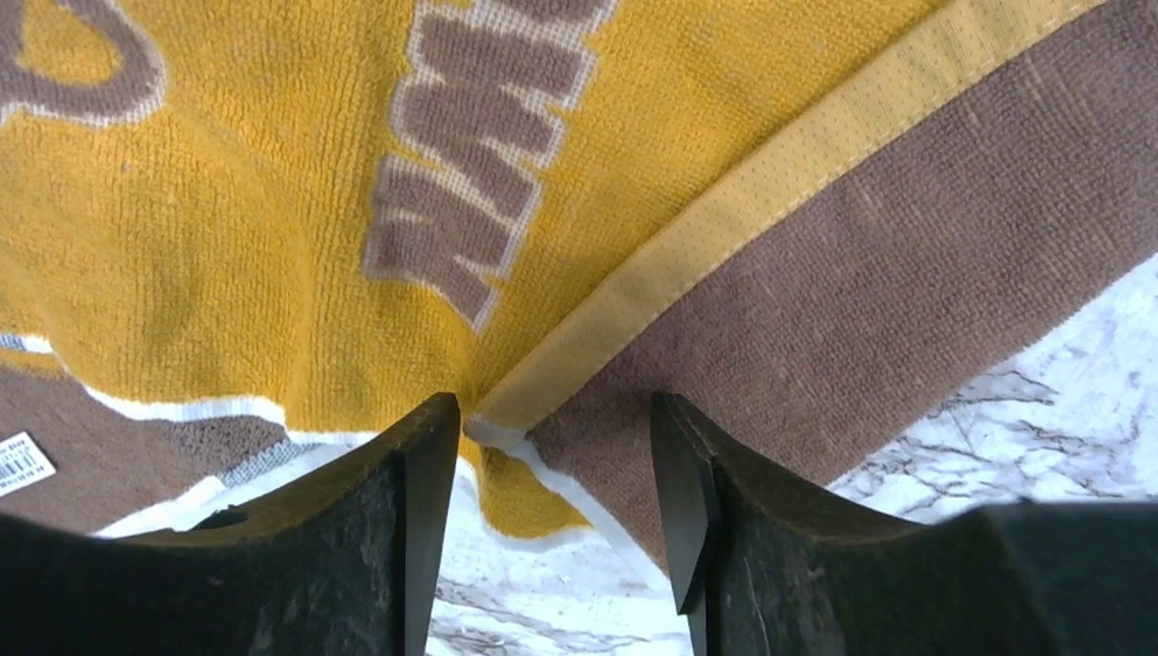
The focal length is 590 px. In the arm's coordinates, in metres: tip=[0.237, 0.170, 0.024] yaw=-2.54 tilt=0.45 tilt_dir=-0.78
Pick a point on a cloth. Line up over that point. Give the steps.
Cloth: at (544, 208)
Going straight down, the gripper lands at: (558, 395)
Error right in the image ≈ -0.003 m
Error up in the image ≈ 0.049 m
Image right, in the arm's axes = (cos(yaw), sin(yaw)) = (cos(-2.54), sin(-2.54)) = (-0.824, -0.566)
Image up, in the arm's axes = (-sin(yaw), cos(yaw)) = (0.566, -0.824)
Move = error right × image right + error up × image up = -0.003 × (-0.824, -0.566) + 0.049 × (0.566, -0.824) = (0.030, -0.039) m
Goal = tip + move = (0.237, 0.170) + (0.030, -0.039) = (0.267, 0.131) m
Length of the move = √(0.030² + (-0.039)²) = 0.049 m
Lined up before the move (within 0.02 m)? 0.049 ≥ 0.02, so no
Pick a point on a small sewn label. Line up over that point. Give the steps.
Small sewn label: at (18, 444)
Going straight down, the gripper lands at: (558, 395)
Error right in the image ≈ -0.171 m
Error up in the image ≈ -0.028 m
Image right, in the arm's axes = (cos(yaw), sin(yaw)) = (cos(-2.54), sin(-2.54)) = (-0.824, -0.566)
Image up, in the arm's axes = (-sin(yaw), cos(yaw)) = (0.566, -0.824)
Move = error right × image right + error up × image up = -0.171 × (-0.824, -0.566) + (-0.028) × (0.566, -0.824) = (0.125, 0.120) m
Goal = tip + move = (0.237, 0.170) + (0.125, 0.120) = (0.362, 0.290) m
Length of the move = √(0.125² + 0.120²) = 0.173 m
Lined up before the move (within 0.02 m)? 0.173 ≥ 0.02, so no
